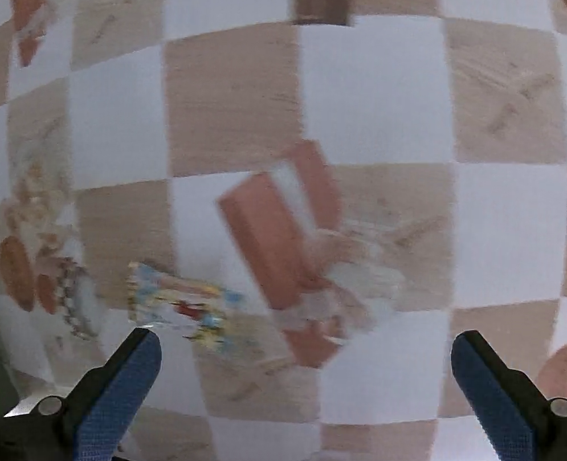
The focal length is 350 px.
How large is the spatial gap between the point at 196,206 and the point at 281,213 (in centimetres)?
3.9

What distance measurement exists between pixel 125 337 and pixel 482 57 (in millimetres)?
230

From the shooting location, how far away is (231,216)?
0.155 metres

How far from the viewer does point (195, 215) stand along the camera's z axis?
6.22 inches

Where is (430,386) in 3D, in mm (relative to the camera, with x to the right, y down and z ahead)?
(73, 79, 154)

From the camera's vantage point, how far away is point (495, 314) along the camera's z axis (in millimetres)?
142

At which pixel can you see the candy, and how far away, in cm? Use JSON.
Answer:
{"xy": [182, 303], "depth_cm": 15.6}

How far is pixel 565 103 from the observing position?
0.385ft

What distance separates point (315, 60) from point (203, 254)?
0.100m

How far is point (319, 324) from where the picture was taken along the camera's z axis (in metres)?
0.158

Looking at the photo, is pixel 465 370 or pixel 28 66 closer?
pixel 465 370

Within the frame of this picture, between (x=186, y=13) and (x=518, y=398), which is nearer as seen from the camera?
(x=518, y=398)

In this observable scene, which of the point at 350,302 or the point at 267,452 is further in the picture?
the point at 267,452

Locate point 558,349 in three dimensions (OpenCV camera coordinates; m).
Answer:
(0.146, 0.065, 0.138)

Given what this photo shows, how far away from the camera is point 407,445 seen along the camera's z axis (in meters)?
0.162

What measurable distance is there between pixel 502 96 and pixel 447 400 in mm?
152

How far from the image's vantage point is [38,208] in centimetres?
17.5

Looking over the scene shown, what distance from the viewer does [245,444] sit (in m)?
0.180
